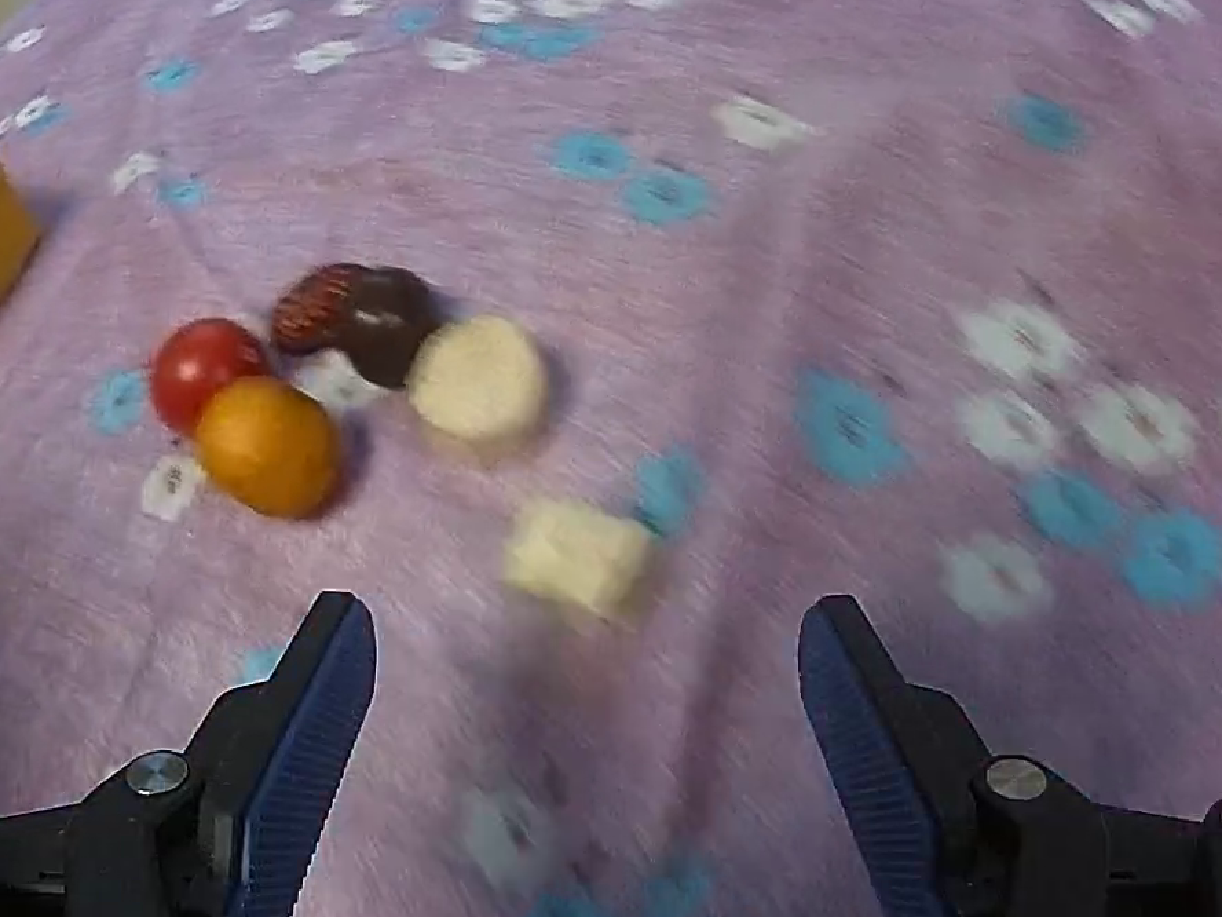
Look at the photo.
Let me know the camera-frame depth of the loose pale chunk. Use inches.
5.6 in
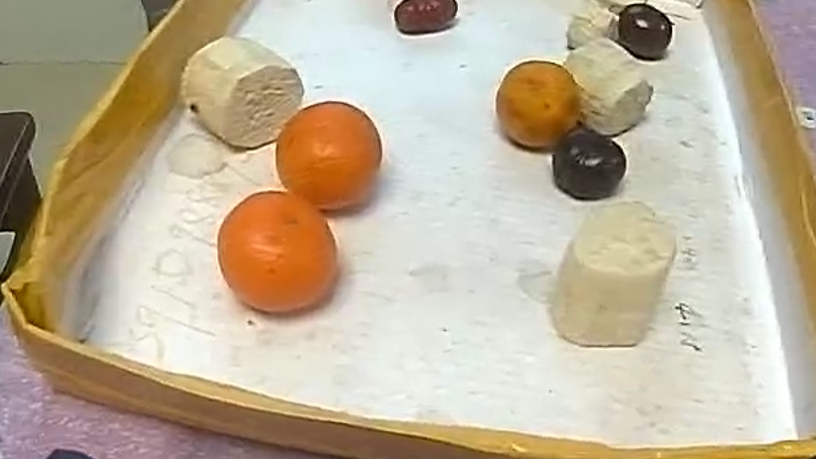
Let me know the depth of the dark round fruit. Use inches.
11.0 in
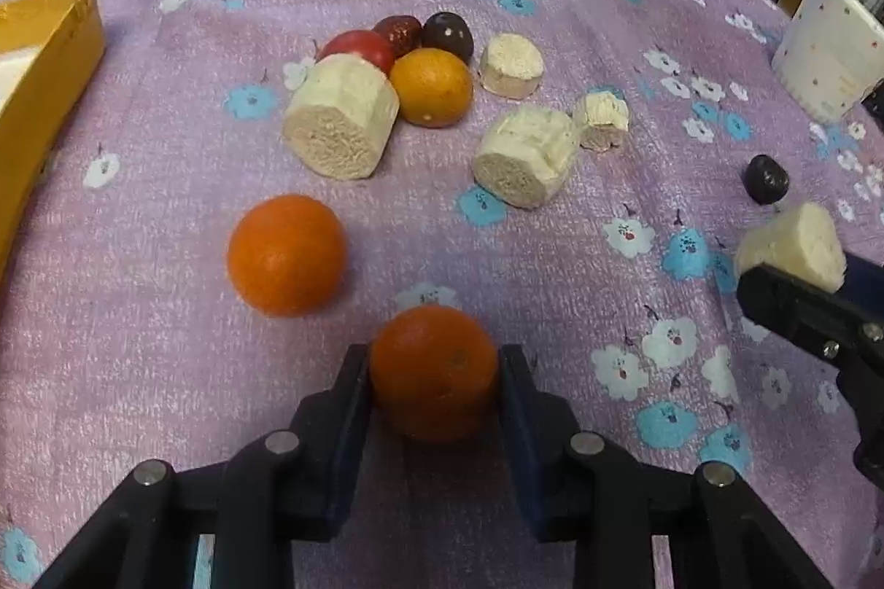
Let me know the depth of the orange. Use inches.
3.9 in
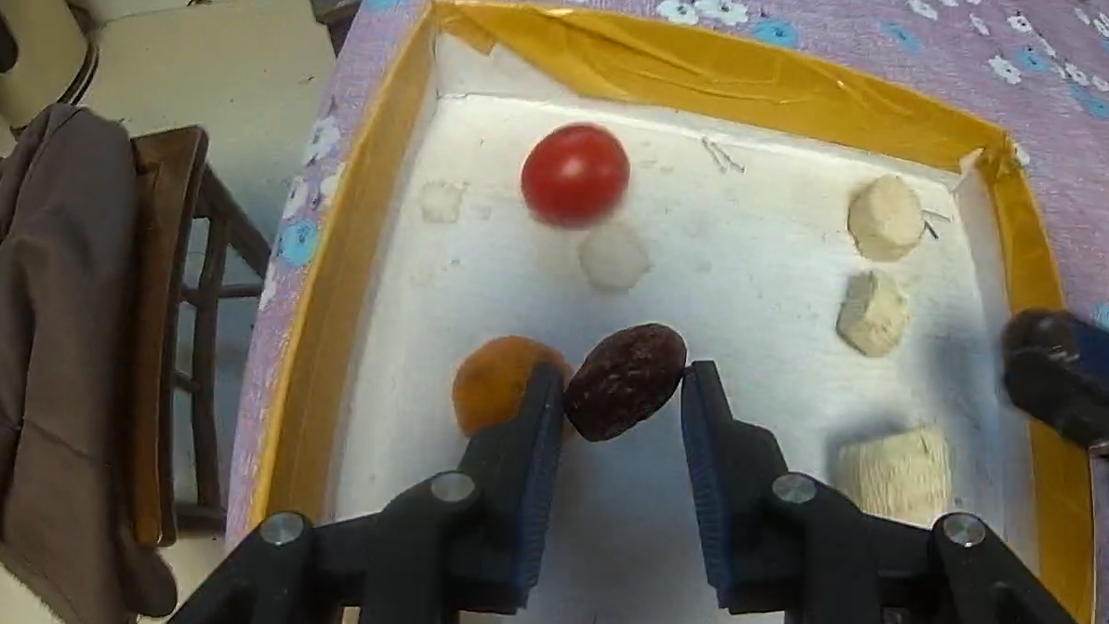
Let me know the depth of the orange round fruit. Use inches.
5.0 in
